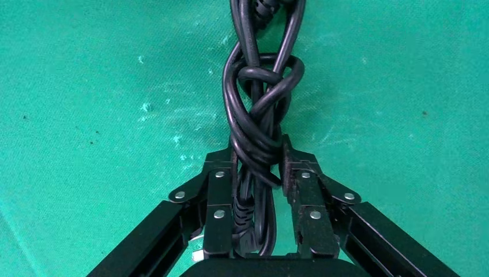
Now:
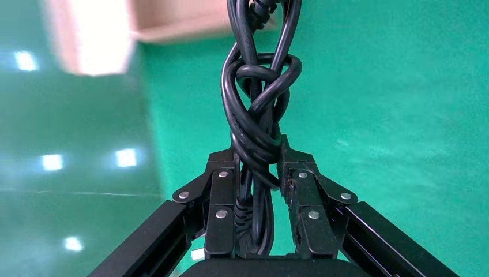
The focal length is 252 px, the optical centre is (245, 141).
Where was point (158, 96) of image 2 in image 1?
out of view
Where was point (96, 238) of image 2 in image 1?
out of view
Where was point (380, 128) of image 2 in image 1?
[209, 80]
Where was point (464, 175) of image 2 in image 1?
[347, 149]
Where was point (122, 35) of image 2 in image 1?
out of view
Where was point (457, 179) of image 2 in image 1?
[338, 157]
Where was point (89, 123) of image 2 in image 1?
out of view
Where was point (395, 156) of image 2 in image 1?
hidden
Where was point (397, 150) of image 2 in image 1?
hidden
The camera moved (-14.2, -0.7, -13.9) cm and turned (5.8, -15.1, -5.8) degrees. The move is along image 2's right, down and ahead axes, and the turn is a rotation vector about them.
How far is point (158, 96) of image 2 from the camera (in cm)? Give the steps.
In image 1: out of view, so can't triangulate
Depth by eye ~ 39.3 cm
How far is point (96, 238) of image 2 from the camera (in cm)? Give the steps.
In image 1: out of view, so can't triangulate
Depth by eye ~ 52.9 cm
